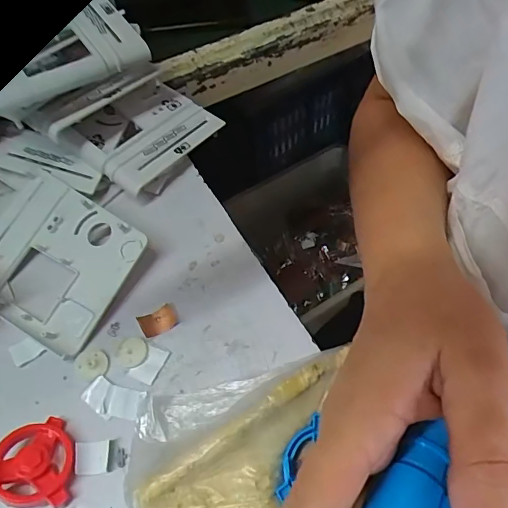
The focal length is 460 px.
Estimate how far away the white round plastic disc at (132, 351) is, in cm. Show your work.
Opposite edges: (116, 353), (148, 353)
True size: about 2.3 cm
Size in pixels = 148 - 116 = 32 px
Depth = focal length * true size / size in pixels = 460 * 2.3 / 32 = 33.1 cm
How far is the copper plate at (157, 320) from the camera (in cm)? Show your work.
Opposite edges: (140, 329), (176, 312)
True size: about 3.1 cm
Size in pixels = sqrt((176 - 140)^2 + (329 - 312)^2) = 40 px
Depth = focal length * true size / size in pixels = 460 * 3.1 / 40 = 35.6 cm
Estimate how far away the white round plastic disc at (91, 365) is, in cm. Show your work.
Opposite edges: (74, 365), (109, 365)
True size: about 2.5 cm
Size in pixels = 109 - 74 = 35 px
Depth = focal length * true size / size in pixels = 460 * 2.5 / 35 = 32.9 cm
